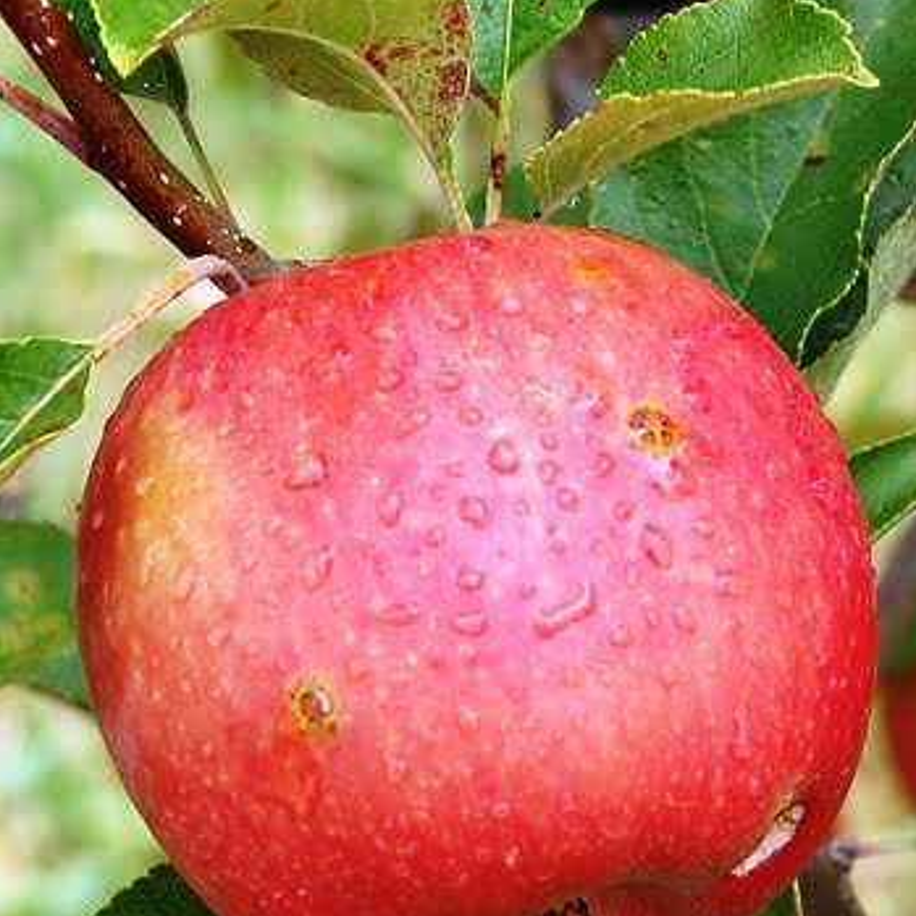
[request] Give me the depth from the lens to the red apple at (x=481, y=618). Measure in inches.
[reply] 14.3 in.
